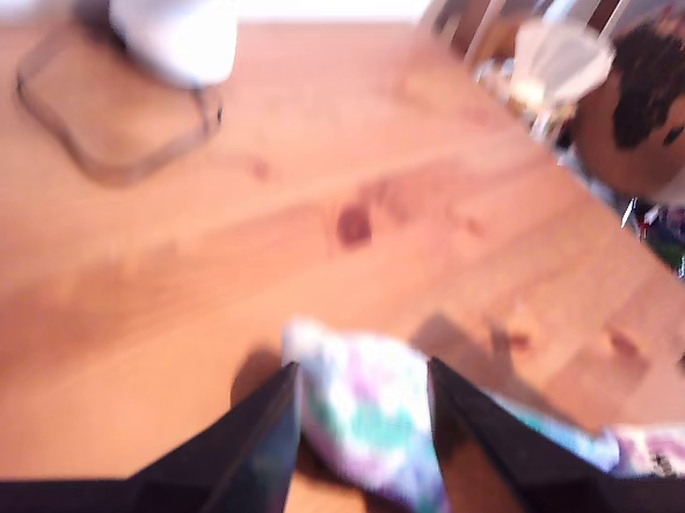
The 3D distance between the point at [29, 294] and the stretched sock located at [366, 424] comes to 161 mm.
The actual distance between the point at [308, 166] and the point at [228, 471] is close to 310 mm.
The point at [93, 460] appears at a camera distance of 209 mm.
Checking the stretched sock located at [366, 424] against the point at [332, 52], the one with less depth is the stretched sock located at [366, 424].
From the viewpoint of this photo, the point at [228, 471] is 82 mm away.
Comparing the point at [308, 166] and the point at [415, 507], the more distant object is the point at [308, 166].
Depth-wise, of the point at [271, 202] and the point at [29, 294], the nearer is the point at [29, 294].
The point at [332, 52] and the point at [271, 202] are 217 mm apart.
